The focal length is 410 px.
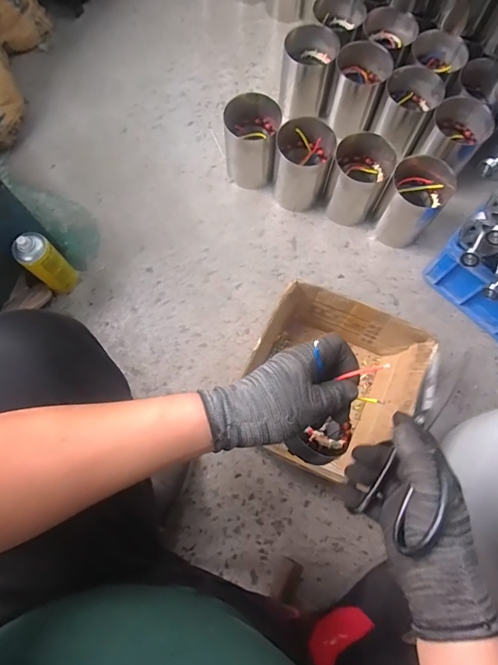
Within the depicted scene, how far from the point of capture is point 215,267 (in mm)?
901

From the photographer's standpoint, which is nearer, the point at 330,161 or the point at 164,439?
the point at 164,439

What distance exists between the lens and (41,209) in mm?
927

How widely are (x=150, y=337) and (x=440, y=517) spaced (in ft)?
2.15

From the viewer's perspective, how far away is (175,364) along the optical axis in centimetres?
84.7

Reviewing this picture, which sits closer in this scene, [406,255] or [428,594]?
[428,594]

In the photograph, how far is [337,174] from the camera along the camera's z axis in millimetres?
838

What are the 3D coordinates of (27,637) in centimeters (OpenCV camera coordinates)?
(-16.7, 23.0, 30.7)

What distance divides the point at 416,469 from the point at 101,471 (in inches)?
10.05

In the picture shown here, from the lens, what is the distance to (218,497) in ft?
2.54

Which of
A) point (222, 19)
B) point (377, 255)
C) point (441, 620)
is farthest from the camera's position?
point (222, 19)

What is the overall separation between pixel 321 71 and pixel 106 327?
2.402ft

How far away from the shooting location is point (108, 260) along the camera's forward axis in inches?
35.26

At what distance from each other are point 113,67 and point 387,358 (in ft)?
3.31

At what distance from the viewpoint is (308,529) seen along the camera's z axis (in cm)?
76.3

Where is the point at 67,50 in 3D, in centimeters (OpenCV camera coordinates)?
(-47.7, -73.8, 106.8)

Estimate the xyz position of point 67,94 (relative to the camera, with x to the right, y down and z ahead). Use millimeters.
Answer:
(-464, -605, 1038)

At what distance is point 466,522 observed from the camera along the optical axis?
1.070ft

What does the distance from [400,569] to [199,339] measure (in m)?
0.59

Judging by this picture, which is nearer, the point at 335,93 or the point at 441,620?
the point at 441,620

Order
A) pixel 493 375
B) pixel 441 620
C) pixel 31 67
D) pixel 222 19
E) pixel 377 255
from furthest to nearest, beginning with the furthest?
pixel 222 19 → pixel 31 67 → pixel 377 255 → pixel 493 375 → pixel 441 620

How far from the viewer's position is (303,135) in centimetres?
84.9

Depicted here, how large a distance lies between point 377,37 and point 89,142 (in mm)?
722
